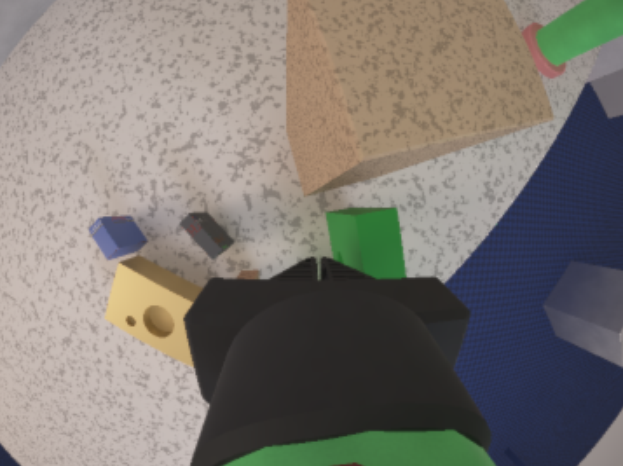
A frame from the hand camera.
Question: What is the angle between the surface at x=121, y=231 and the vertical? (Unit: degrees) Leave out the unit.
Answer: 0

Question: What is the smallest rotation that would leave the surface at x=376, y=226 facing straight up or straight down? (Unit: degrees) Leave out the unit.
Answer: 0

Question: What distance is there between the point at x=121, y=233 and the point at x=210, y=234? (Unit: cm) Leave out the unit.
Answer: 9.4

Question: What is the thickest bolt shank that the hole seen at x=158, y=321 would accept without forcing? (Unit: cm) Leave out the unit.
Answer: 3.3

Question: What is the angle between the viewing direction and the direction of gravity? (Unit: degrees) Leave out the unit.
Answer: 7

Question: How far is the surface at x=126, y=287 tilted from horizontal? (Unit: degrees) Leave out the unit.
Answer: 0

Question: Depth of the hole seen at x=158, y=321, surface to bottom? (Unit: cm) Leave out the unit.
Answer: 1.5

